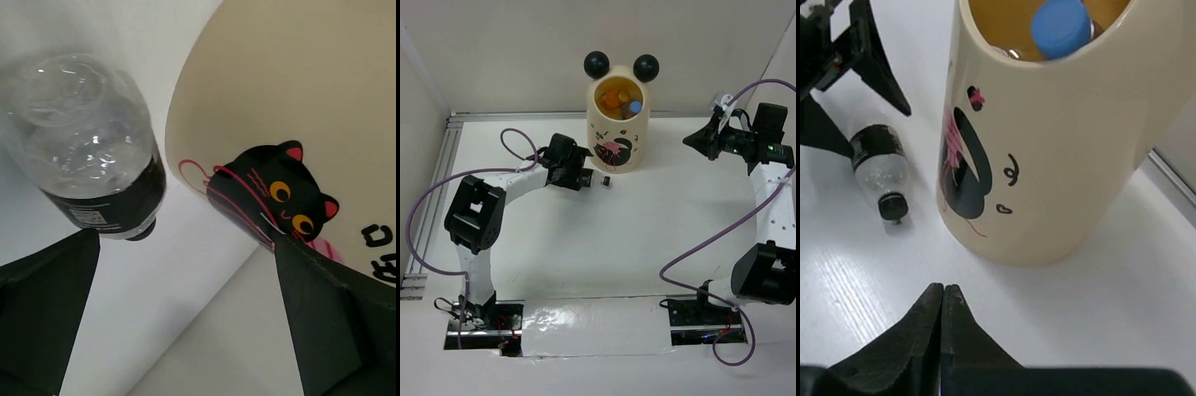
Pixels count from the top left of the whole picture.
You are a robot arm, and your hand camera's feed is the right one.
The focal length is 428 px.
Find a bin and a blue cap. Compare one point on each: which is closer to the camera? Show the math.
Bin: at (1059, 146), depth ~ 30.5 cm
Blue cap: at (1059, 24), depth ~ 24.4 cm
Compare the depths: 24.4 < 30.5
Closer: blue cap
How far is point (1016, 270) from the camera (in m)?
0.486
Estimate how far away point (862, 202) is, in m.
0.507
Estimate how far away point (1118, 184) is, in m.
0.374
